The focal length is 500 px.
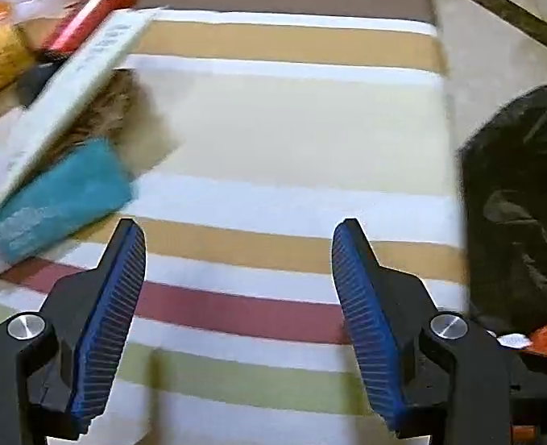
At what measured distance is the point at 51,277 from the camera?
14.7 cm

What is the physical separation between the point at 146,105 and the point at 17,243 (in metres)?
0.073

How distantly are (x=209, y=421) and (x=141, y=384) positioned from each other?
22 millimetres

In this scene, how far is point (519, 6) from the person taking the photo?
114.7 centimetres

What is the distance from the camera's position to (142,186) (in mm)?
164

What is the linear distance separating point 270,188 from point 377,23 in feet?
0.317

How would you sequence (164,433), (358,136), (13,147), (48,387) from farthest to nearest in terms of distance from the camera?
(358,136)
(13,147)
(164,433)
(48,387)

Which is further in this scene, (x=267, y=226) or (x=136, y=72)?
(x=136, y=72)

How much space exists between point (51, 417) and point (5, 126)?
0.151 metres

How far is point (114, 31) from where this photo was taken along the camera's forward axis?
15.9 centimetres

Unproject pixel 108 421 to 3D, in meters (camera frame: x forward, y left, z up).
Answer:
(0.126, 0.044, -0.057)

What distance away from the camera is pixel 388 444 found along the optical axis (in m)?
0.121

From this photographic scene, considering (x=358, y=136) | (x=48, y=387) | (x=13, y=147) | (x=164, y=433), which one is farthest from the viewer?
(x=358, y=136)

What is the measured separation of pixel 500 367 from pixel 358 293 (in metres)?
0.035

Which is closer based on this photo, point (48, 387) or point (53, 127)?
point (48, 387)

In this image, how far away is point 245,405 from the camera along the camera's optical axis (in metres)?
0.128

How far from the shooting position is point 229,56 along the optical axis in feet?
0.635

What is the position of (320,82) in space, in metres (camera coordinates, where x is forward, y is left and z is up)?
(0.185, -0.018, 0.053)

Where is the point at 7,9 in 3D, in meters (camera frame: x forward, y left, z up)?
(0.185, 0.120, 0.091)

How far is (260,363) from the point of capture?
13.4cm

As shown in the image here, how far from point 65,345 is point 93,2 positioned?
16.4 centimetres

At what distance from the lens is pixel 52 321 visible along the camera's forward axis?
0.265 ft

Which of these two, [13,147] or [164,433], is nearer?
[164,433]
